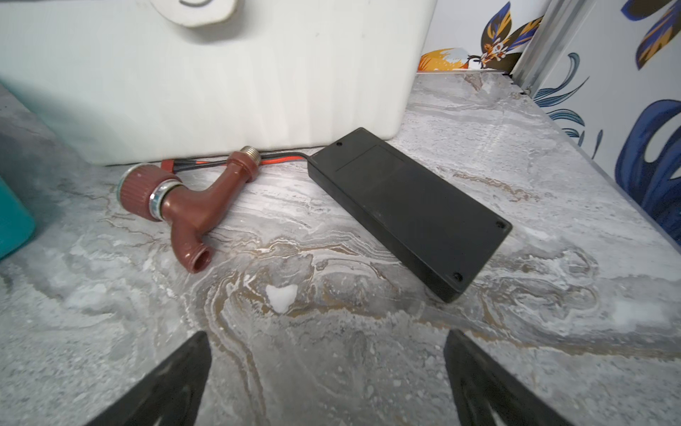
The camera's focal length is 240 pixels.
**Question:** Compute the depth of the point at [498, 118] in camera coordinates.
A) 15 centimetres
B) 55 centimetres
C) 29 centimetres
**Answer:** C

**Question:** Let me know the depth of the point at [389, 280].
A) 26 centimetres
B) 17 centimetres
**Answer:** B

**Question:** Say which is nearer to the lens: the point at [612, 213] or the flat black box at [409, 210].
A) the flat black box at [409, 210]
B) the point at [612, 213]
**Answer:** A

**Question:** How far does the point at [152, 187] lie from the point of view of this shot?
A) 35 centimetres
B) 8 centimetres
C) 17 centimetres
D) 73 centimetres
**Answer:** C

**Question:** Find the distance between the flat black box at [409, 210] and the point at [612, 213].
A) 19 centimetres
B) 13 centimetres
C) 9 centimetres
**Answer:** A

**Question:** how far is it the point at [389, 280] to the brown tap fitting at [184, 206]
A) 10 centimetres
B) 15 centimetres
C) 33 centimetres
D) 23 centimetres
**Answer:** B

